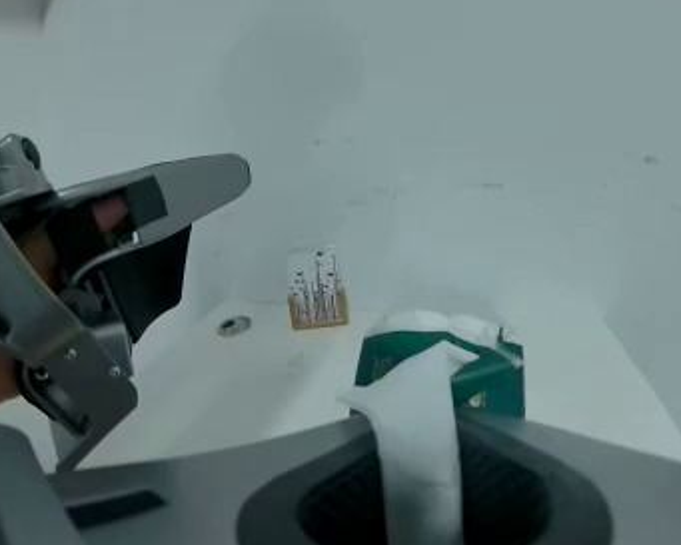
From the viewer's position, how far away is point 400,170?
44.6 cm

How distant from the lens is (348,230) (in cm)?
51.5

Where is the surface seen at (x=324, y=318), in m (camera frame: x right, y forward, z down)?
(-0.029, 0.545, 0.081)

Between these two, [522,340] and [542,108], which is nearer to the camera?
[542,108]

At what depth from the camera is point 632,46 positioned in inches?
9.20

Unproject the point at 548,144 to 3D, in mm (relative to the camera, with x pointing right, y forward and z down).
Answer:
(293, 347, -192)

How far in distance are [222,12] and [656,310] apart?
0.960m

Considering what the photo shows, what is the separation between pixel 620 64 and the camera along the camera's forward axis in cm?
25.4

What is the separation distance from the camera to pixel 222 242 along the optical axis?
2.028ft

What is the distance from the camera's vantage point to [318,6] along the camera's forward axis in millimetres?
387

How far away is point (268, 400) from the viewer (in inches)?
16.17

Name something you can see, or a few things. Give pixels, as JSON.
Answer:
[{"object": "green tissue box", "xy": [468, 374]}, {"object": "white tissue", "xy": [416, 470]}]

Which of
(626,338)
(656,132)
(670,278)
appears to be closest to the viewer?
(656,132)

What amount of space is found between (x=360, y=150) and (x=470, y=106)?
0.181 meters

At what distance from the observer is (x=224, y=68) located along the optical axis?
0.479 metres

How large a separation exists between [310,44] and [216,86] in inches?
7.51

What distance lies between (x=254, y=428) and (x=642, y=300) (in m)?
0.657

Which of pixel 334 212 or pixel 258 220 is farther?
pixel 258 220
